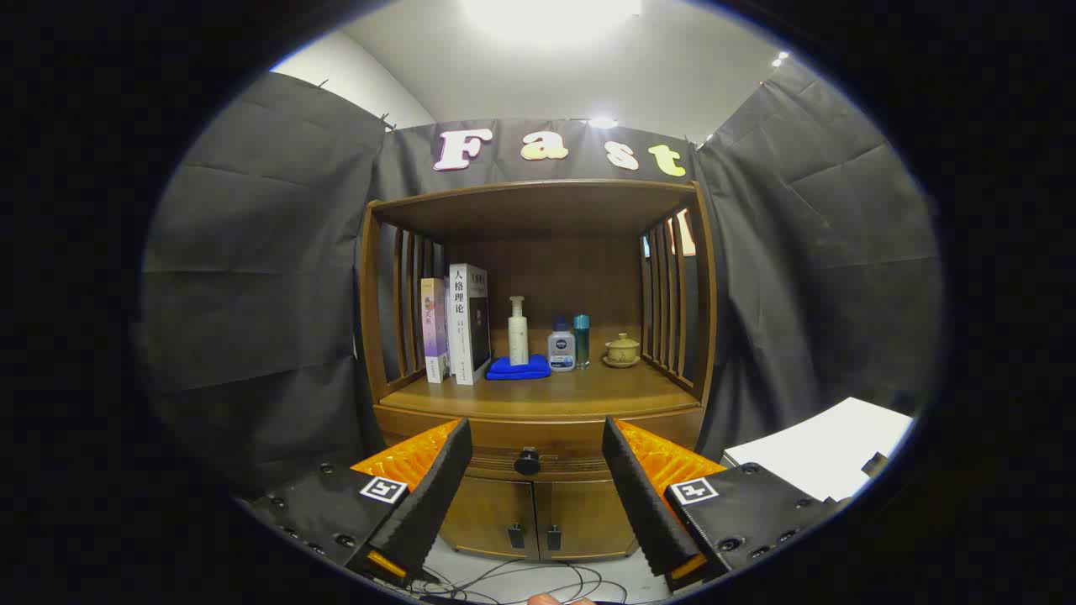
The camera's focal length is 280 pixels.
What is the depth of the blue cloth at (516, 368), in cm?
58.8
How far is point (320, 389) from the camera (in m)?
0.654
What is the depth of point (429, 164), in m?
0.954
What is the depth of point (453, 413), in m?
0.379
